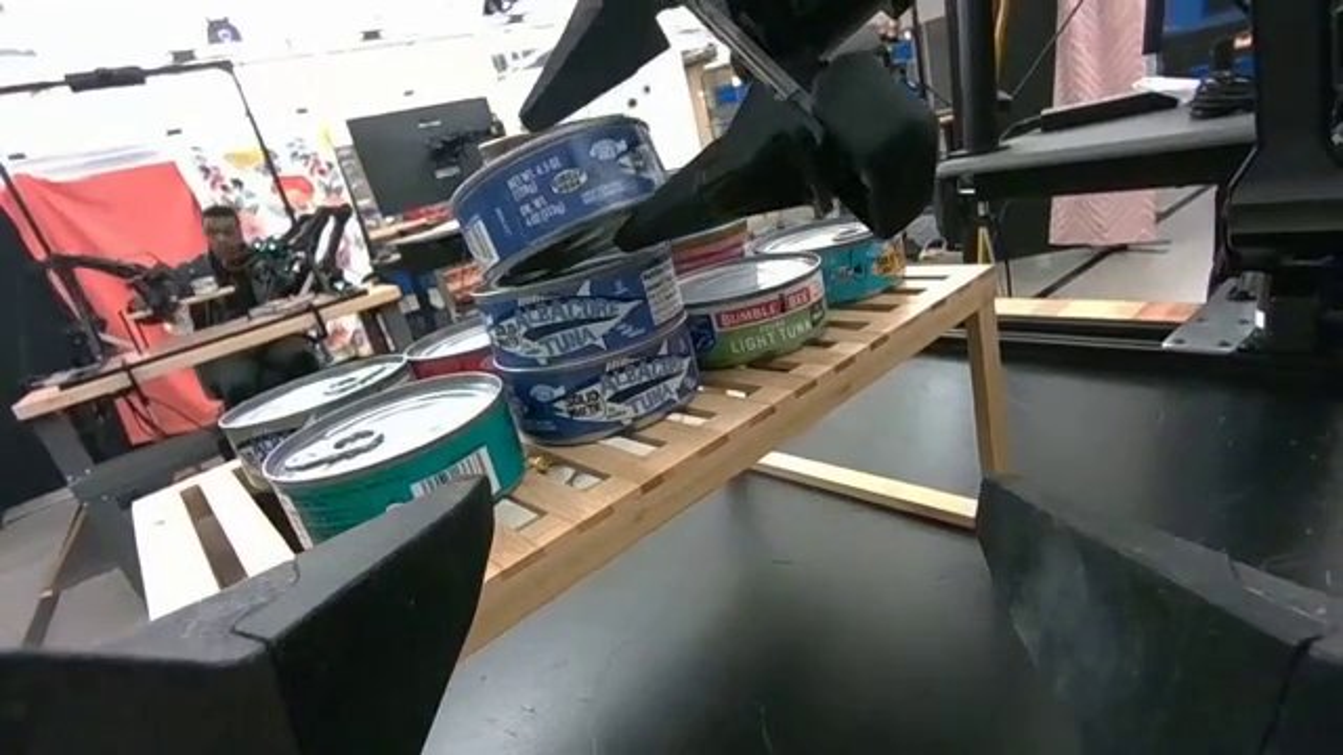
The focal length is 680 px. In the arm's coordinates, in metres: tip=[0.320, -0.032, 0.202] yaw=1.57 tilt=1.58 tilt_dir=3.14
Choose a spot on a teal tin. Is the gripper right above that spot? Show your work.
Teal tin: pixel (395, 456)
Spot straight below the gripper: below the image
Error right in the image ≈ -0.103 m
Error up in the image ≈ 0.094 m
Image right, in the arm's axes = (cos(yaw), sin(yaw)) = (cos(1.57), sin(1.57)) = (0.001, 1.000)
Image up, in the arm's axes = (-sin(yaw), cos(yaw)) = (-1.000, 0.001)
Move = error right * image right + error up * image up = -0.103 * (0.001, 1.000) + 0.094 * (-1.000, 0.001) = (-0.094, -0.103) m
Goal = tip + move = (0.320, -0.032) + (-0.094, -0.103) = (0.226, -0.135) m
Length of the move = sqrt((-0.094)^2 + (-0.103)^2) = 0.139 m
Lined up (within 0.02 m)? 0.139 >= 0.02, so no
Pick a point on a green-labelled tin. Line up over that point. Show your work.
Green-labelled tin: pixel (750, 311)
Spot straight below the gripper: below the image
Error right in the image ≈ 0.019 m
Error up in the image ≈ 0.201 m
Image right, in the arm's axes = (cos(yaw), sin(yaw)) = (cos(1.57), sin(1.57)) = (0.001, 1.000)
Image up, in the arm's axes = (-sin(yaw), cos(yaw)) = (-1.000, 0.001)
Move = error right * image right + error up * image up = 0.019 * (0.001, 1.000) + 0.201 * (-1.000, 0.001) = (-0.201, 0.019) m
Goal = tip + move = (0.320, -0.032) + (-0.201, 0.019) = (0.119, -0.013) m
Length of the move = sqrt((-0.201)^2 + 0.019^2) = 0.202 m
Lined up before the move (within 0.02 m)? 0.202 >= 0.02, so no
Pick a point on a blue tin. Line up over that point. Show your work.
Blue tin: pixel (559, 193)
Spot straight below the gripper: below the image
Error right in the image ≈ -0.045 m
Error up in the image ≈ 0.150 m
Image right, in the arm's axes = (cos(yaw), sin(yaw)) = (cos(1.57), sin(1.57)) = (0.001, 1.000)
Image up, in the arm's axes = (-sin(yaw), cos(yaw)) = (-1.000, 0.001)
Move = error right * image right + error up * image up = -0.045 * (0.001, 1.000) + 0.150 * (-1.000, 0.001) = (-0.150, -0.045) m
Goal = tip + move = (0.320, -0.032) + (-0.150, -0.045) = (0.170, -0.077) m
Length of the move = sqrt((-0.150)^2 + (-0.045)^2) = 0.157 m
Lined up before the move (within 0.02 m)? 0.157 >= 0.02, so no
